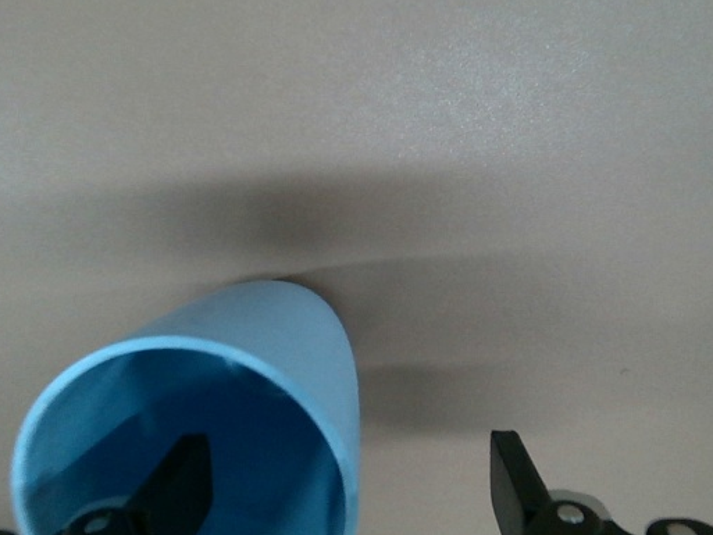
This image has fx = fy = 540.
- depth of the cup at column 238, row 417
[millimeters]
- About 218 millimetres.
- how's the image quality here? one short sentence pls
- The image is a bit soft and grainy, with dim, uneven lighting.
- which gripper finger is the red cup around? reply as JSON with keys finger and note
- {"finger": "left", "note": "the cup is blue, not red"}
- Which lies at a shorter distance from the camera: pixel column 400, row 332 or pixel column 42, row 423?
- Pixel column 42, row 423.
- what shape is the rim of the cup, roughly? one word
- Round
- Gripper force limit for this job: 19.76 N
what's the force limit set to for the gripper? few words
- 19.76 N
